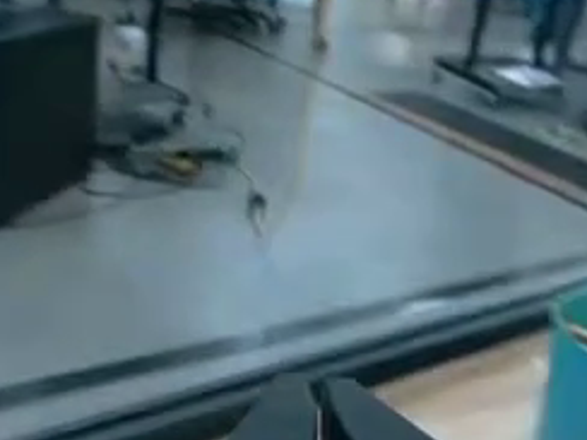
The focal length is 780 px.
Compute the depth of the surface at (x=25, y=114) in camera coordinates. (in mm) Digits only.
2380
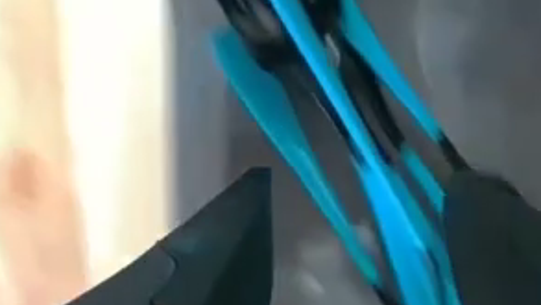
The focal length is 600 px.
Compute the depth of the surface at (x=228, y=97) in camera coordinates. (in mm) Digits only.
207
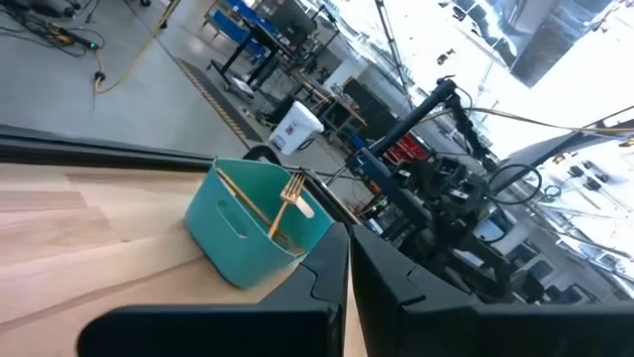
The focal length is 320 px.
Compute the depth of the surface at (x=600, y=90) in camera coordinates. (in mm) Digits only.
3135
